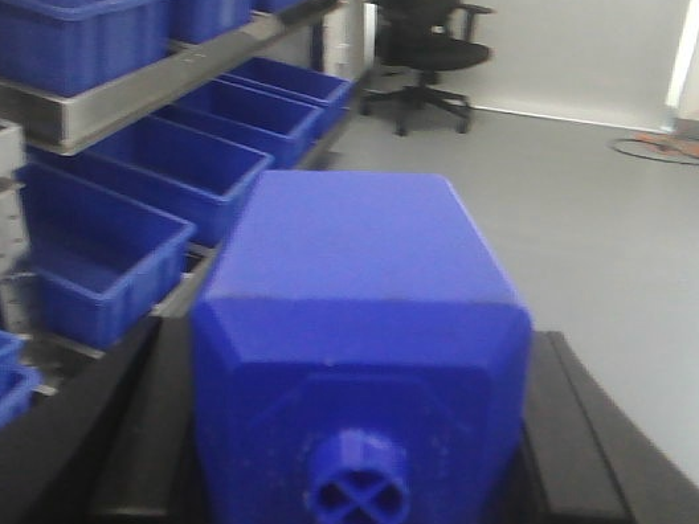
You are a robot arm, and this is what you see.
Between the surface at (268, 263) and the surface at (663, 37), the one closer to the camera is the surface at (268, 263).
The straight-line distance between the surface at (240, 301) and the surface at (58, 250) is 64 inches.
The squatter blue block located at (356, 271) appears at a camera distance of 4 inches.
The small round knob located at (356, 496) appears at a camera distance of 3 inches.
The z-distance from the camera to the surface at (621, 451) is 3 inches.
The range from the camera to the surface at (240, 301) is 3 inches.
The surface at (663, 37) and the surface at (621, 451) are 143 inches apart.
